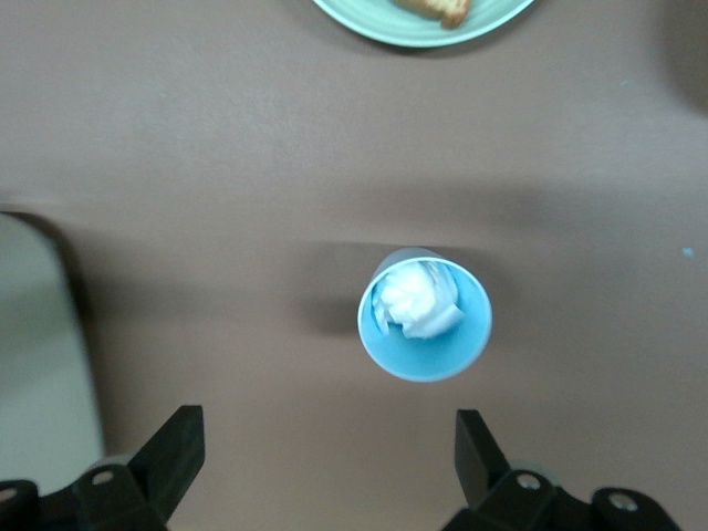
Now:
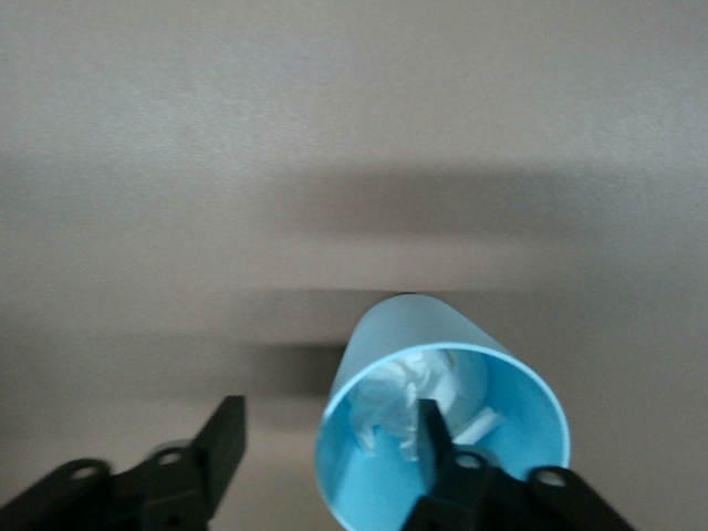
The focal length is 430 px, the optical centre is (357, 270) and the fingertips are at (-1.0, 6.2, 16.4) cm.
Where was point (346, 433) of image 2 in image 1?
[374, 322]
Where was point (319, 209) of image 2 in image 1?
[359, 193]
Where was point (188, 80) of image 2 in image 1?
[283, 112]
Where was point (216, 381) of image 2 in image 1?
[287, 300]
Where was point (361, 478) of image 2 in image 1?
[381, 345]
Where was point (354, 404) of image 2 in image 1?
[377, 305]
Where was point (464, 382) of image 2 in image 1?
[440, 292]
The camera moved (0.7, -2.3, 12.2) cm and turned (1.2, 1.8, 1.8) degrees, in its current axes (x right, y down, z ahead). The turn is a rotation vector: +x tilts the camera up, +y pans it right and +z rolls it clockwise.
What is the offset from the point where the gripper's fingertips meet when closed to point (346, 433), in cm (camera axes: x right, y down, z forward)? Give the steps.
Same point in image 1: (374, 322)
Lens distortion: small
With the camera's turn undone = (374, 322) rotated by (-1.2, -1.8, -1.8) degrees = (362, 331)
Disparity in y = 331 - 433 = -102 px
Pixels from centre = 331 - 270 = 61 px
Depth = (focal length × move down - pixels from centre × move ahead) / disparity = (430 × (-2.3) - 61 × 12.2) / (-102) = (-989 - 744.2) / (-102) = -1733.2 / (-102) = 17.0 cm
Right of the camera = (x - centre x) × depth / focal length = (346 - 357) × 17.0 / 430 = -0.4 cm
Down from the camera = (y - centre y) × depth / focal length = (433 - 270) × 17.0 / 430 = 6.4 cm
From the fingertips = (right, down, depth) - fingertips = (-0.4, 6.4, 17.0) - (-1.0, 6.2, 16.4) = (0.6, 0.2, 0.6) cm
Would closing now pinch that exact spot? maybe
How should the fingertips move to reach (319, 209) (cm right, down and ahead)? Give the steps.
Same point in image 1: (359, 193)
Lens distortion: small
With the camera's turn undone = (359, 193) rotated by (-1.2, -1.8, -1.8) degrees = (343, 202)
Disparity in x = 343 - 319 = 24 px
Pixels from centre = 343 - 357 = -14 px
Depth = (focal length × move right - pixels from centre × move ahead) / disparity = (430 × 0.7 - (-14) × 12.2) / 24 = (301 - (-170.8)) / 24 = 471.8 / 24 = 19.7 cm
Right of the camera = (x - centre x) × depth / focal length = (319 - 357) × 19.7 / 430 = -1.7 cm
Down from the camera = (y - centre y) × depth / focal length = (209 - 270) × 19.7 / 430 = -2.8 cm
From the fingertips = (right, down, depth) - fingertips = (-1.7, -2.8, 19.7) - (-1.0, 6.2, 16.4) = (-0.7, -9.0, 3.3) cm
Would closing now pinch that exact spot? no
